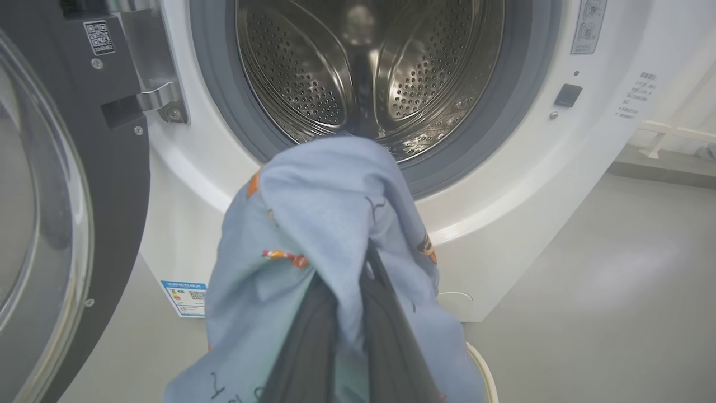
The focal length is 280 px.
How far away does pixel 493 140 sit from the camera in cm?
31.0

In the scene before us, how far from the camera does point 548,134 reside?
307mm

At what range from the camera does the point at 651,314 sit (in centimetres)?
64.0

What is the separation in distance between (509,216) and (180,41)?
410 mm

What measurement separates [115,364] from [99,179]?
1.387ft

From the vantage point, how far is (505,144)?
1.039 feet

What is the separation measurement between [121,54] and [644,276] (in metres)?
1.180

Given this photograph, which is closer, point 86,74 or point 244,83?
point 86,74

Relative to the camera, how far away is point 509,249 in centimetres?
40.8

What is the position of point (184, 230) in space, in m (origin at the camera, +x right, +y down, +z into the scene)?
(-0.217, 0.045, 0.341)

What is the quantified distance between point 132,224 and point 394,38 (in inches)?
20.63

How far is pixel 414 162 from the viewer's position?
1.270 feet

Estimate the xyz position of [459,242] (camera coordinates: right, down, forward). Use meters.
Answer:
(0.145, 0.068, 0.390)

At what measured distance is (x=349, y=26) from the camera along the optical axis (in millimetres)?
511

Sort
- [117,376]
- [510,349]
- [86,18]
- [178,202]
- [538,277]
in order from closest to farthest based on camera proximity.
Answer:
[86,18], [178,202], [117,376], [510,349], [538,277]

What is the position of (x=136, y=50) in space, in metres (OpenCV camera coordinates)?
(-0.165, -0.108, 0.197)

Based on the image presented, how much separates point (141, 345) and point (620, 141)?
29.64 inches

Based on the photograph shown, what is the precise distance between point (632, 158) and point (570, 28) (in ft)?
4.431

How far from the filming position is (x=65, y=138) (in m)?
0.159

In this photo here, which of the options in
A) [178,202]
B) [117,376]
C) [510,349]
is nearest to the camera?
[178,202]

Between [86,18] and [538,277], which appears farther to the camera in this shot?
[538,277]

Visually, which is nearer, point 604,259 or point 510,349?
point 510,349

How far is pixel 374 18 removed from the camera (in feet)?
1.667
